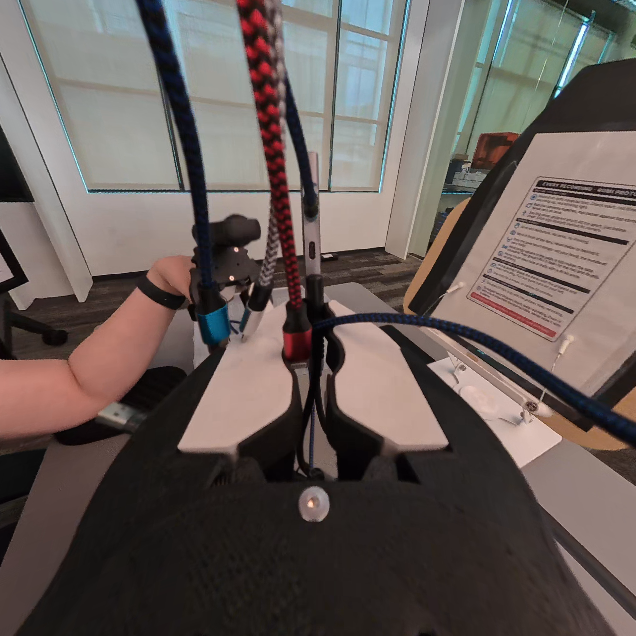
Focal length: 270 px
Q1. How far does the slim grey hub located at column 311, row 237 lie from the point of view of this shot?
A. 0.7 feet
B. 0.2 feet
C. 0.1 feet
D. 0.4 feet
A1. D. 0.4 feet

Q2. Need to know how much deeper the point at column 459, row 57 is than the point at column 110, row 144.
A. 1.8 feet
B. 1.2 feet
C. 0.8 feet
A2. A. 1.8 feet

Q3. delta depth the point at column 91, row 280 vs the printed sheet located at column 550, row 261?
A. 4.1 feet
B. 6.7 feet
A3. B. 6.7 feet

Q4. Who is nearer to the camera, the point at column 462, row 64 or the point at column 350, row 336?
A. the point at column 462, row 64
B. the point at column 350, row 336
A4. B. the point at column 350, row 336

Q5. Work out how far the printed sheet located at column 550, row 261 is from the slim grey hub located at column 311, row 237.
A. 0.6 feet
B. 1.2 feet
C. 0.8 feet
A5. B. 1.2 feet

Q6. Ranking the point at column 298, row 209 and the point at column 7, row 323 by distance from the camera, which comes out farther?
A. the point at column 7, row 323
B. the point at column 298, row 209
A6. B. the point at column 298, row 209

